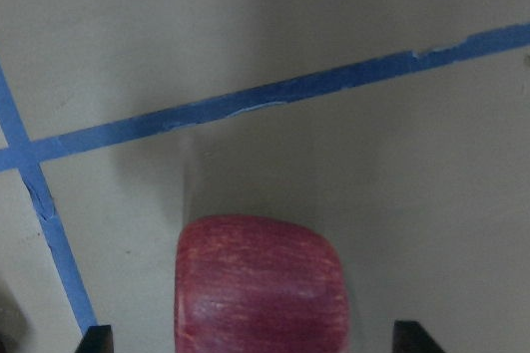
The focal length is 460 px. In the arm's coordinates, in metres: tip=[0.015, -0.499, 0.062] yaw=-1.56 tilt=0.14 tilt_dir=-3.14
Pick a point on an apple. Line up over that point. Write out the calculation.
Apple: pixel (262, 306)
Going straight down, the gripper lands at: (250, 334)
Gap right in the image ~ 0.004 m
Gap up in the image ~ 0.009 m
Image right, in the arm's axes = (cos(yaw), sin(yaw)) = (cos(-1.56), sin(-1.56)) = (0.011, -1.000)
Image up, in the arm's axes = (-sin(yaw), cos(yaw)) = (1.000, 0.011)
Move = gap right * image right + gap up * image up = 0.004 * (0.011, -1.000) + 0.009 * (1.000, 0.011) = (0.009, -0.004) m
New position = tip + move = (0.015, -0.499) + (0.009, -0.004) = (0.024, -0.503) m
Distance to move = sqrt(0.009**2 + (-0.004)**2) = 0.010 m
Lined up to begin with (within 0.02 m)? 0.010 < 0.02, so yes
